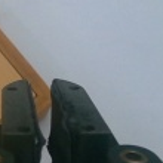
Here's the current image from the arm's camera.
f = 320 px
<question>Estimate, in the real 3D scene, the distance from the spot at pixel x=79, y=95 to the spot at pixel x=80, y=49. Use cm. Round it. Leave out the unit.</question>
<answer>12</answer>
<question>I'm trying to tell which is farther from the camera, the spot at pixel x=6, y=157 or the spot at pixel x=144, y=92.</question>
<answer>spot at pixel x=144, y=92</answer>
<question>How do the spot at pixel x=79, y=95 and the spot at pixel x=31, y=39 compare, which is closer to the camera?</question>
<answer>spot at pixel x=79, y=95</answer>
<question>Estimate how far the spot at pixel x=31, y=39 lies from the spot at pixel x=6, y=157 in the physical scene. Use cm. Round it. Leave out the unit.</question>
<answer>15</answer>
